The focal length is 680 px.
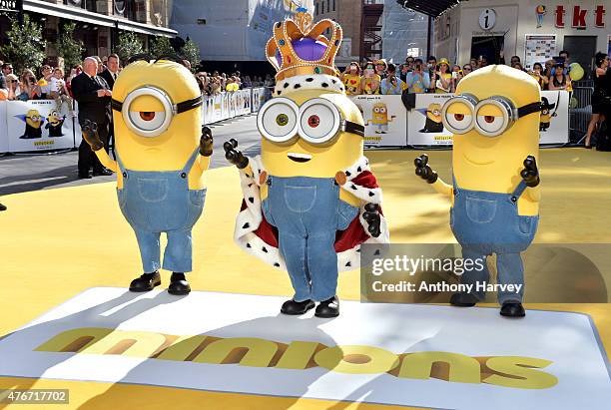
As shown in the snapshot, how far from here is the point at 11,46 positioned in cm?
1973

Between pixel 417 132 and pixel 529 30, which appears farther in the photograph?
pixel 529 30

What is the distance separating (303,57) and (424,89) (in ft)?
38.8

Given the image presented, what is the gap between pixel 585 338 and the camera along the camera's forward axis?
13.8 ft

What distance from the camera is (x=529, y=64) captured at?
24000 millimetres

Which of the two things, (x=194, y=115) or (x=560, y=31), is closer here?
(x=194, y=115)

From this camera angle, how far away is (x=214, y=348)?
4078 millimetres

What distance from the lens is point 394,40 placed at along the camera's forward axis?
67500 millimetres

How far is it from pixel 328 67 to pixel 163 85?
1.17 metres

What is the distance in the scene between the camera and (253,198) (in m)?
4.60

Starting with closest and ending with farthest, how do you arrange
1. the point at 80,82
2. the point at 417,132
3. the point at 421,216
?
the point at 421,216
the point at 80,82
the point at 417,132

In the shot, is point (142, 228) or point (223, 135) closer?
point (142, 228)

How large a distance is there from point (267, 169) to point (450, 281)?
5.87 ft

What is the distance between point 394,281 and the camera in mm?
5410

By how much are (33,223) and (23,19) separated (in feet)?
52.2

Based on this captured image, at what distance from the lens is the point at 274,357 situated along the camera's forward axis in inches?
155

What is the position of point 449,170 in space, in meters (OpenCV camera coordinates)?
(2.41, -0.58, 11.33)

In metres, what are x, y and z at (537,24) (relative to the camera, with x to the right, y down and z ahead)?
(8.25, -6.42, 24.11)

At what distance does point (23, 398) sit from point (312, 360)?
1.54m

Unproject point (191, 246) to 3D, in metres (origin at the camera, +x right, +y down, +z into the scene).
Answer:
(-0.87, 0.32, 5.16)

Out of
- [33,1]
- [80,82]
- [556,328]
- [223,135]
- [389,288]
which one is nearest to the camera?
[556,328]

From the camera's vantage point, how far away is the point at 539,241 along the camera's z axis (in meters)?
6.65

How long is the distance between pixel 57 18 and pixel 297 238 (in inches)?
960
